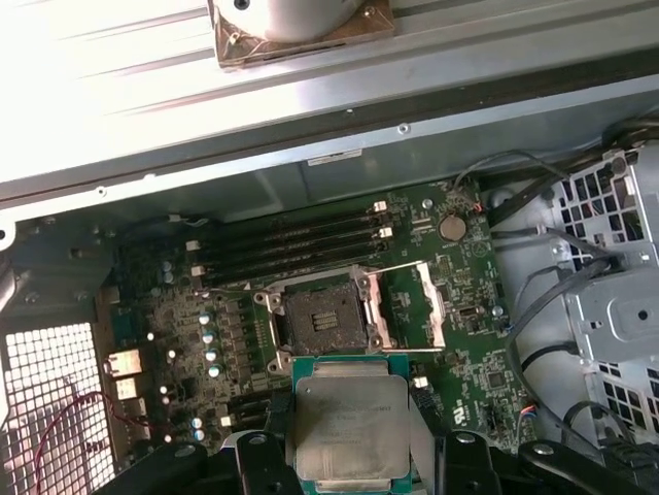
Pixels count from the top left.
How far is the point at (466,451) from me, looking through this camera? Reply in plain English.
The camera is 0.104 m from the point at (466,451).
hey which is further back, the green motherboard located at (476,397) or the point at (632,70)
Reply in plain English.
That would be the green motherboard located at (476,397).
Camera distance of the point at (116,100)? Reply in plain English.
0.365 m.
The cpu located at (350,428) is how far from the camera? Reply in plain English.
About 0.156 m.
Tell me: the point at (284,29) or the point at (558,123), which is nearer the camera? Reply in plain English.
The point at (558,123) is nearer the lens.
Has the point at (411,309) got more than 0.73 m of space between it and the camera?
No
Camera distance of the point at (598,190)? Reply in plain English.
Looks like 0.281 m.
